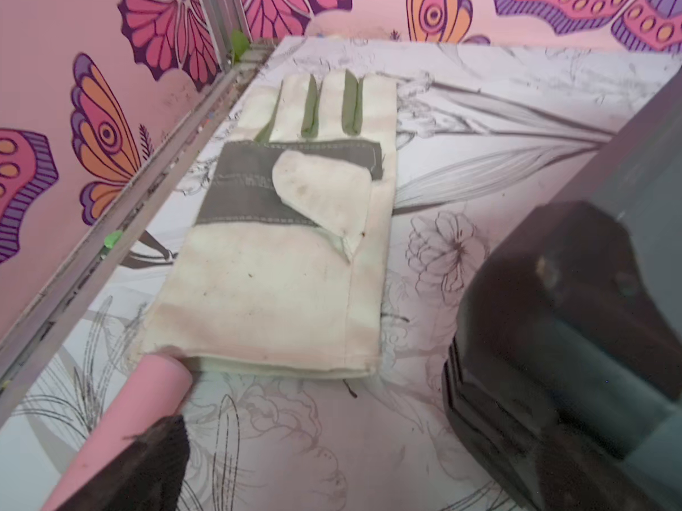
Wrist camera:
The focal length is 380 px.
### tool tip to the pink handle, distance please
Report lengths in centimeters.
12.5 cm

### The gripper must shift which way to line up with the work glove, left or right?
Left

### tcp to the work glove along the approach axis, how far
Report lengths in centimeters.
13.7 cm

